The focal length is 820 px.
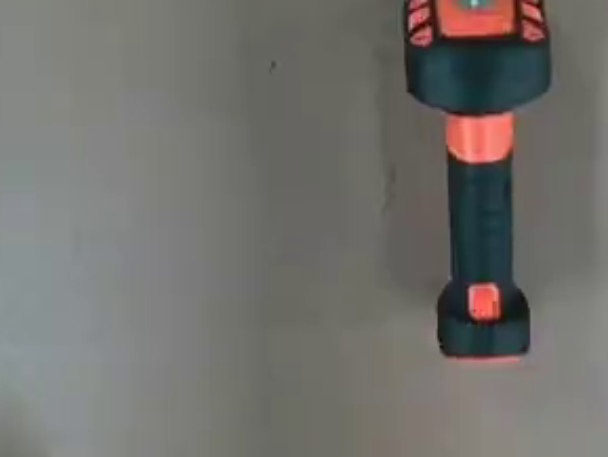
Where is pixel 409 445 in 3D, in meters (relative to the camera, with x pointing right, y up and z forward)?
(0.064, -0.130, 0.485)

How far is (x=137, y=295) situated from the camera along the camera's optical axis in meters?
0.49

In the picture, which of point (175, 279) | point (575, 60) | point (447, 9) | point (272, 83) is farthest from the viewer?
point (175, 279)

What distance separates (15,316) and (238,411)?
0.14 metres

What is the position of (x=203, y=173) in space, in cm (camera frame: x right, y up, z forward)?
(-5.6, 3.1, 47.4)

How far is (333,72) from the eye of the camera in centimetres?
45.0

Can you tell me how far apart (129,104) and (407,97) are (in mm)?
156

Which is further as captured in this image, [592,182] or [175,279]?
[175,279]

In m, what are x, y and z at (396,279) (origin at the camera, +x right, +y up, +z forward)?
(0.054, -0.029, 0.466)

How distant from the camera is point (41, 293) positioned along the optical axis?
0.51 m

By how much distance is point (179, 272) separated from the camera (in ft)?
1.60

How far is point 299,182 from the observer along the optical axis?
1.526 feet

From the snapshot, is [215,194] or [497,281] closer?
[497,281]

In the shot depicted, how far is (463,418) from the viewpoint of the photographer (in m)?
0.47

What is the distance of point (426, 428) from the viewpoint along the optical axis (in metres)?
0.48

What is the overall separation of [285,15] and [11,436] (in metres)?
0.31

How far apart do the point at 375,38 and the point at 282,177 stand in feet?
0.30

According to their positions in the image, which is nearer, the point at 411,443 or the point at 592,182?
the point at 592,182

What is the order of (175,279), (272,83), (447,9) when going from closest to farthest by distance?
(447,9) → (272,83) → (175,279)

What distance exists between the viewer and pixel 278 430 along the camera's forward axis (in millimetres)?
497

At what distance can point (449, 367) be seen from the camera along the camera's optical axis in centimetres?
47.1

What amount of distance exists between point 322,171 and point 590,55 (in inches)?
6.29
